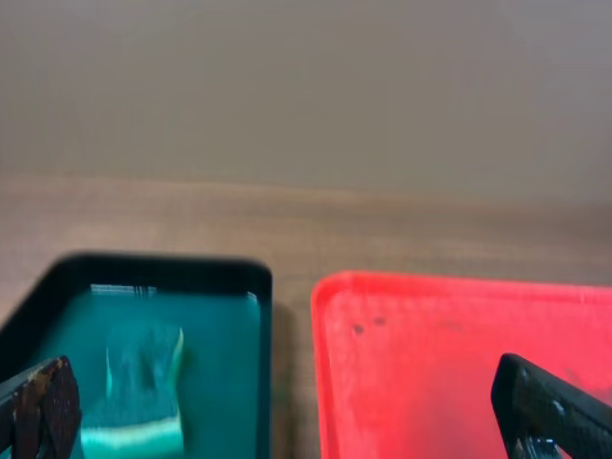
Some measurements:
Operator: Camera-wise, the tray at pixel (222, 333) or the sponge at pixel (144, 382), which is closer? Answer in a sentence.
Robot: In the depth comparison of the tray at pixel (222, 333) and the sponge at pixel (144, 382), the closer one is the sponge.
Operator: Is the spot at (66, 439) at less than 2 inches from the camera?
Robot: Nope.
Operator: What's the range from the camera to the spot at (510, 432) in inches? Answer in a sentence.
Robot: Seen from the camera, the spot at (510, 432) lies at a depth of 3.6 inches.
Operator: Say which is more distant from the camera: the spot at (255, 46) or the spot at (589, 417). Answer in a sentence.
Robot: As for the spot at (255, 46) and the spot at (589, 417), the farther away is the spot at (255, 46).
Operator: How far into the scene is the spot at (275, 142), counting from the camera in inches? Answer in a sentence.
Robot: The spot at (275, 142) has a depth from the camera of 23.5 inches.
